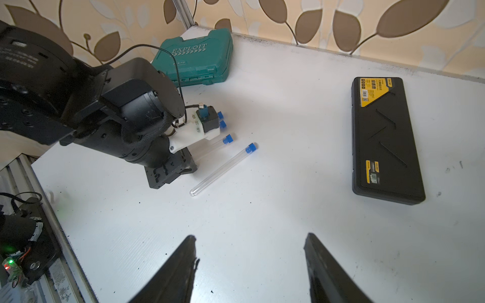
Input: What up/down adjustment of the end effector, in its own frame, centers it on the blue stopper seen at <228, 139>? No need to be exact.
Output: Down: 7 cm
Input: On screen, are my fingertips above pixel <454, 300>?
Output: Yes
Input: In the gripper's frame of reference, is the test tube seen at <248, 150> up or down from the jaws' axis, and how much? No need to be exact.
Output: Down: 8 cm
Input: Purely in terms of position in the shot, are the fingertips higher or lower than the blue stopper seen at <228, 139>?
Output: Lower
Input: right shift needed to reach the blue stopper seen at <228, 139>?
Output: No
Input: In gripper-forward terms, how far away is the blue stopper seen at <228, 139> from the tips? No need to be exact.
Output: About 30 cm
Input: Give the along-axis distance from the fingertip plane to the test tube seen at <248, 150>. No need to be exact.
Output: About 26 cm
